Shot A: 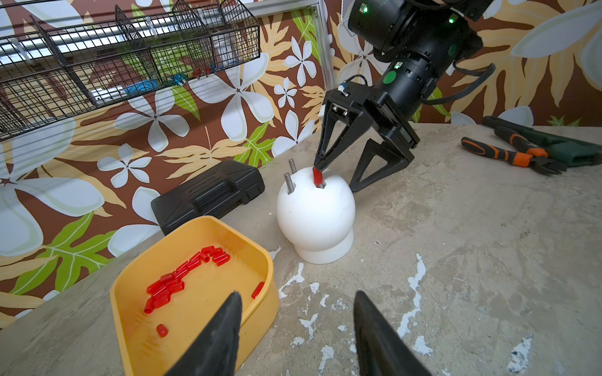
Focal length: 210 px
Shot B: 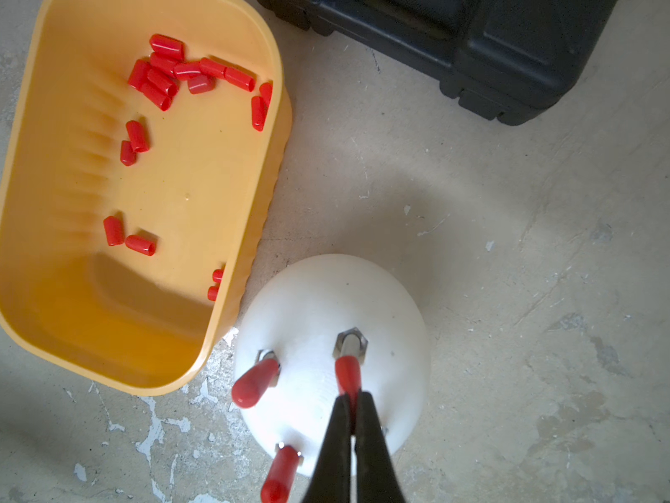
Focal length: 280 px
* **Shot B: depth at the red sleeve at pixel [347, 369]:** 100 mm.
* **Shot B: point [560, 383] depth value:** 222 mm.
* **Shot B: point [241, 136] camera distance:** 237 mm.
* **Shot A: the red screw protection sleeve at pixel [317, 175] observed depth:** 264 mm.
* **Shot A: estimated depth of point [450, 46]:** 218 mm.
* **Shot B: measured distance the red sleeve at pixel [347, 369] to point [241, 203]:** 180 mm.
